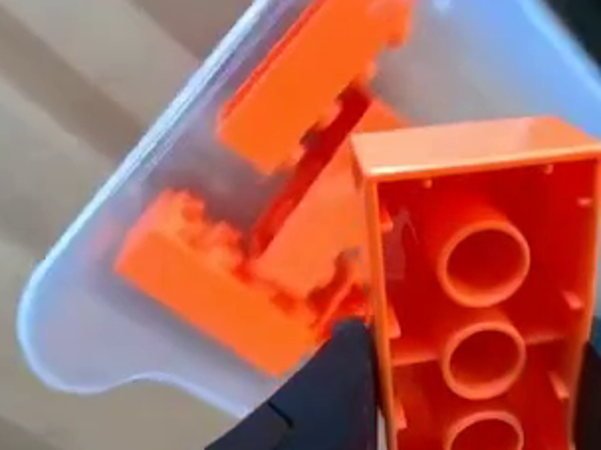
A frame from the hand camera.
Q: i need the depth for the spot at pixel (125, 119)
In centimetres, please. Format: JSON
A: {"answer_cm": 21.8}
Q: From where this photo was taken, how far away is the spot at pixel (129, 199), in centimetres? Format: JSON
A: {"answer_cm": 22.6}
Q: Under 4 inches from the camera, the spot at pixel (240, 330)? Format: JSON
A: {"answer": false}
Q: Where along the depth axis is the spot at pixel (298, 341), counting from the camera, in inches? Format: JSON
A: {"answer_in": 8.4}
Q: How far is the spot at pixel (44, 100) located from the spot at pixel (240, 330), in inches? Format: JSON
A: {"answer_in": 3.7}
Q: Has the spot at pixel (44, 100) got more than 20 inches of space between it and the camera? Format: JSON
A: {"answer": false}
